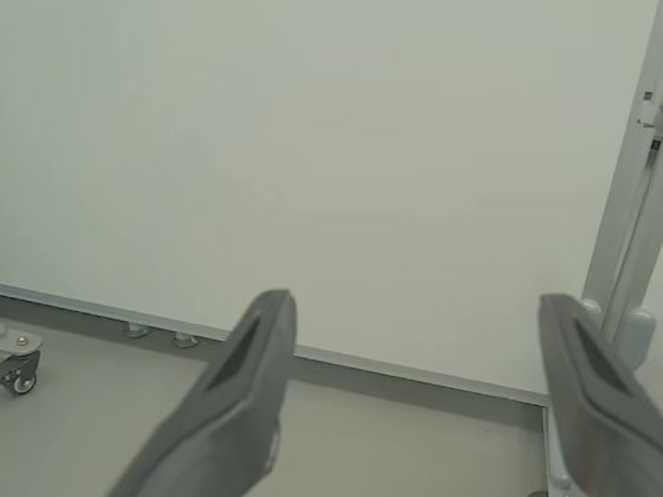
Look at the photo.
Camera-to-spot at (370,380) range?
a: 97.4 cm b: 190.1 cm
a
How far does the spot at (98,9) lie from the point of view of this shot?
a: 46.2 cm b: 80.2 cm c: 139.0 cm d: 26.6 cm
b
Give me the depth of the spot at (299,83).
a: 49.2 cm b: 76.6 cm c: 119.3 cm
b
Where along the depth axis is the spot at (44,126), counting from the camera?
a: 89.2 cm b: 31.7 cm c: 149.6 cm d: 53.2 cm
a
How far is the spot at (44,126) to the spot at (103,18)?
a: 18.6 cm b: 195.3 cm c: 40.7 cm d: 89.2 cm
a
